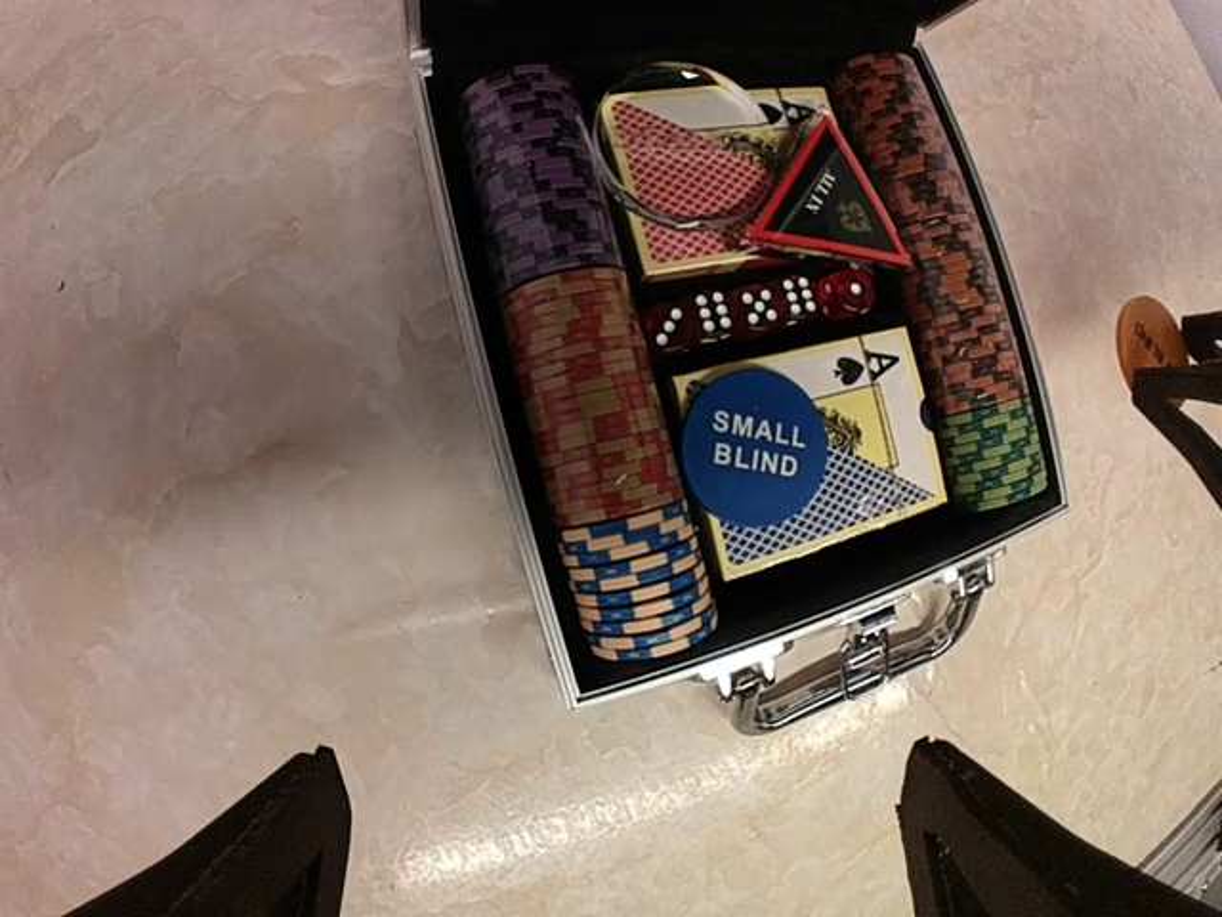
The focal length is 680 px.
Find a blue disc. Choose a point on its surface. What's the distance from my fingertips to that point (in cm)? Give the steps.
Where the fingertips would meet: pixel (621, 793), depth ≈ 9.4 cm
Blue disc: pixel (753, 428), depth ≈ 20.2 cm
Forward = object depth - fingertip depth = 20.2 - 9.4 = 10.8 cm
Right of the fingertips ≈ 4.1 cm
Down from the fingertips ≈ -6.0 cm
Straight-line distance = √(forward² + right² + down²) = √(10.8² + 4.1² + (-6.0)²) = 13.0 cm
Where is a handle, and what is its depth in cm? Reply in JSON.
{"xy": [871, 658], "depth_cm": 21.9}
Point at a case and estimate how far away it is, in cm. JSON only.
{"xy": [842, 593], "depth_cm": 20.3}
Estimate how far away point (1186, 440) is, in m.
0.182
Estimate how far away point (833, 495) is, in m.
0.210
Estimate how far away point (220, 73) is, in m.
0.202
